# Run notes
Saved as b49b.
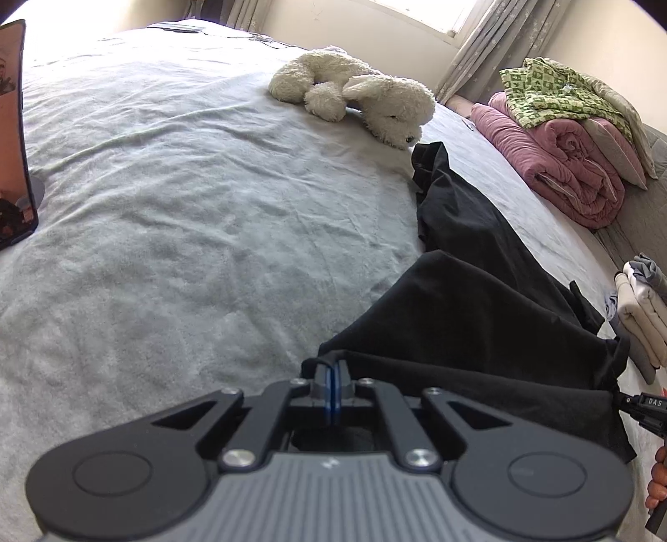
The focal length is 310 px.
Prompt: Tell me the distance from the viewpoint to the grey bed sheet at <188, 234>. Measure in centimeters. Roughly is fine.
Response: Approx. 18 cm.

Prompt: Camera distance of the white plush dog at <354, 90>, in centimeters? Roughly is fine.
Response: Approx. 39 cm.

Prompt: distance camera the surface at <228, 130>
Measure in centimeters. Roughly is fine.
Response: Approx. 30 cm.

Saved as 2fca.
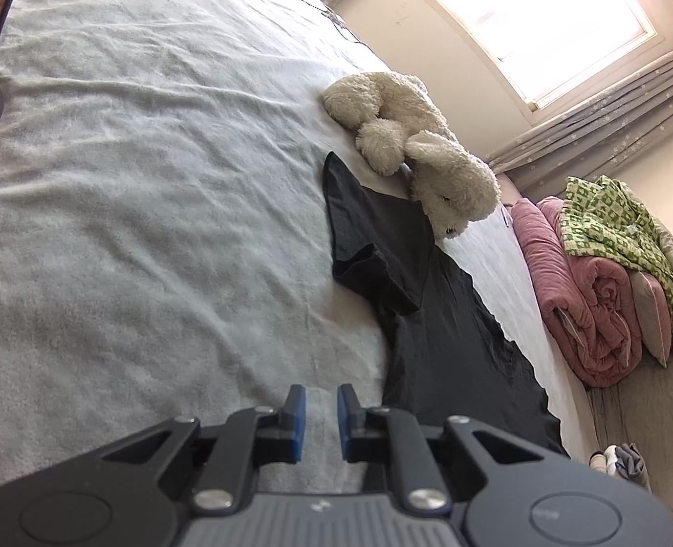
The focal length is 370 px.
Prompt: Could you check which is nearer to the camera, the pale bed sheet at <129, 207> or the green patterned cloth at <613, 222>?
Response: The pale bed sheet.

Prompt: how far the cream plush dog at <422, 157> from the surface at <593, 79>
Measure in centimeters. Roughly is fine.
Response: Approx. 243 cm.

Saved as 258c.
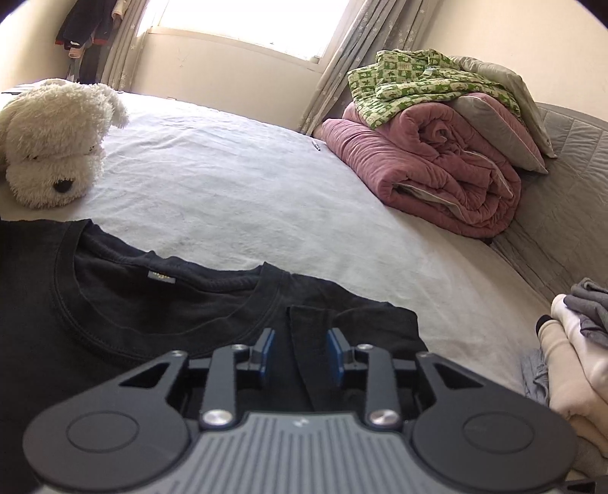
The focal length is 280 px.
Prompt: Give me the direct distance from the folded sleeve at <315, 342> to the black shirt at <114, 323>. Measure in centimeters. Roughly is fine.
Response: Approx. 13 cm.

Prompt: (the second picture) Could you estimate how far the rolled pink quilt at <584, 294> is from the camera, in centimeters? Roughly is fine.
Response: Approx. 89 cm.

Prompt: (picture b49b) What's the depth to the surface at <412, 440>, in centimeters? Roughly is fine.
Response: Approx. 7 cm.

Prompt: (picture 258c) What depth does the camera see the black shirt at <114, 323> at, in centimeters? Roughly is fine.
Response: Approx. 13 cm.

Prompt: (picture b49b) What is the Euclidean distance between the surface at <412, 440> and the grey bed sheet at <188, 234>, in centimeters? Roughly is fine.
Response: Approx. 18 cm.

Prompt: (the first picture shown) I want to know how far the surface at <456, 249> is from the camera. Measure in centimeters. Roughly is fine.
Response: Approx. 26 cm.

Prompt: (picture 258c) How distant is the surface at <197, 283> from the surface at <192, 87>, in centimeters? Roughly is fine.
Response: Approx. 221 cm.

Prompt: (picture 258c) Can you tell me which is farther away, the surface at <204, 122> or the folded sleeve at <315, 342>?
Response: The surface at <204, 122>.

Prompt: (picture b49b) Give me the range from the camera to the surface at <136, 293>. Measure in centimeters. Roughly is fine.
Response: Approx. 14 cm.

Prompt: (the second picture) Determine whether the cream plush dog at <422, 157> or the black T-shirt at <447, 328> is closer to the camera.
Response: The black T-shirt.

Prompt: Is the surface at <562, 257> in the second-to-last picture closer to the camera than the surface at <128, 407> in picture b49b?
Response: Nope.

